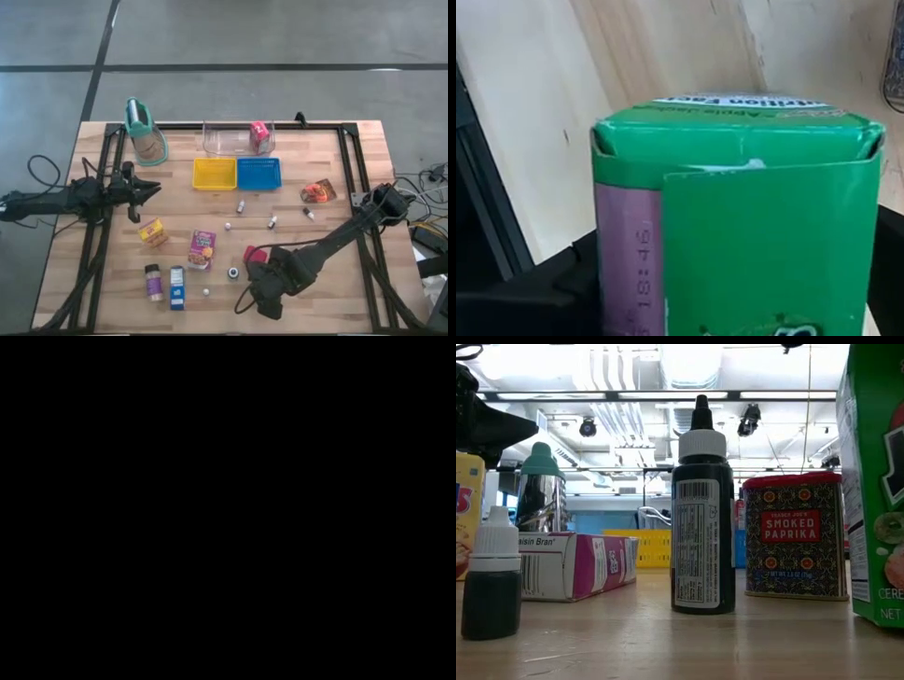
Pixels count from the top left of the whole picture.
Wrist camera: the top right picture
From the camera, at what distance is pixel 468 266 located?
22.8cm

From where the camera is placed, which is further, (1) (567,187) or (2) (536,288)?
(1) (567,187)

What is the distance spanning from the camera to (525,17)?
18.5cm

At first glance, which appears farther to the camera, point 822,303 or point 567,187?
point 567,187

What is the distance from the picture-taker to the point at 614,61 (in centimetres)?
17.9

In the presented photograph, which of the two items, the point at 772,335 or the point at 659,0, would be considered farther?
the point at 659,0

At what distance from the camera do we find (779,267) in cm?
6.1

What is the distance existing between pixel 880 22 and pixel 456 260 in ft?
0.808

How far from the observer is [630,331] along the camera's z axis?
65mm

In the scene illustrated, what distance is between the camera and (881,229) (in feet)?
0.259

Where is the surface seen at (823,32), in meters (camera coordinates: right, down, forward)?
(0.060, -0.057, 0.154)

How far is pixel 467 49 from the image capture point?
195mm

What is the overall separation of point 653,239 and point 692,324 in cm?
1.5

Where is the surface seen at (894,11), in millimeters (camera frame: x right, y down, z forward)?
(87, -63, 145)

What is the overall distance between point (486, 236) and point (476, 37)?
10.1 centimetres

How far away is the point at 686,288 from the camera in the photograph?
0.062m

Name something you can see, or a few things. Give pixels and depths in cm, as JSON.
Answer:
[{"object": "green cereal carton", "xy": [740, 237], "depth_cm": 6.0}]

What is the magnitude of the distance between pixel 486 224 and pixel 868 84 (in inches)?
7.90
